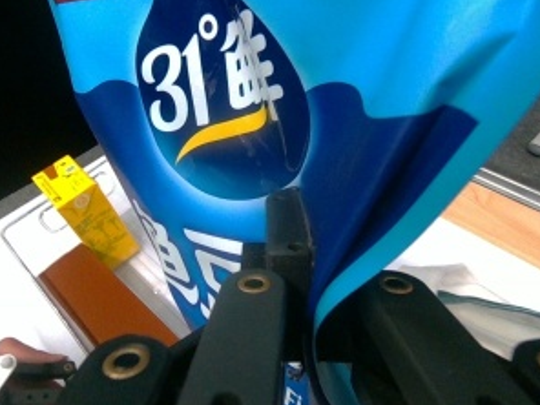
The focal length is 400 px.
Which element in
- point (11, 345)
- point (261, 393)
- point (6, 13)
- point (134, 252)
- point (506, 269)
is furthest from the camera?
point (6, 13)

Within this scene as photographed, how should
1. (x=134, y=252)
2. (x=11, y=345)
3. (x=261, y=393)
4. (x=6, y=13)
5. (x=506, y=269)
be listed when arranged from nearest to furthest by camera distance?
(x=261, y=393) → (x=11, y=345) → (x=506, y=269) → (x=134, y=252) → (x=6, y=13)

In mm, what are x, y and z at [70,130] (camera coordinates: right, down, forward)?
(-733, -264, 1435)

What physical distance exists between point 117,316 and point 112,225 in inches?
4.21

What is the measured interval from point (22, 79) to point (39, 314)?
1127mm

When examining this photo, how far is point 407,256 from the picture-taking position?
1.279 feet

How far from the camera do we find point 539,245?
1.309 feet

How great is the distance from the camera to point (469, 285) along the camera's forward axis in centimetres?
36.0

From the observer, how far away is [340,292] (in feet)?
0.240

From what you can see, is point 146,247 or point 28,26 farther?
point 28,26

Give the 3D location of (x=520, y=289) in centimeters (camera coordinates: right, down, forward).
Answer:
(22.1, 7.6, 35.1)

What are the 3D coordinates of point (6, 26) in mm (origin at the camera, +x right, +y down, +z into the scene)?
(-781, -521, 1151)

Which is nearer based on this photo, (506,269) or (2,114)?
(506,269)

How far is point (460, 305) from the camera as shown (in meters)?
0.340

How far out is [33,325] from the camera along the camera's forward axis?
0.395m

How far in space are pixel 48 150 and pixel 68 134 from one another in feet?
0.299

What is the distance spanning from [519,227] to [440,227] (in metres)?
0.087

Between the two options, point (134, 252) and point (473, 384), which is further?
point (134, 252)

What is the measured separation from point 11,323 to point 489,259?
1.569ft

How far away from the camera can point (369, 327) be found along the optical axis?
0.069 m

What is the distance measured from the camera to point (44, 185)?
36.5 cm

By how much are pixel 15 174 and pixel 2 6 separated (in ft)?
1.764

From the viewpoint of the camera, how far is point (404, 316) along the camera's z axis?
0.216 ft
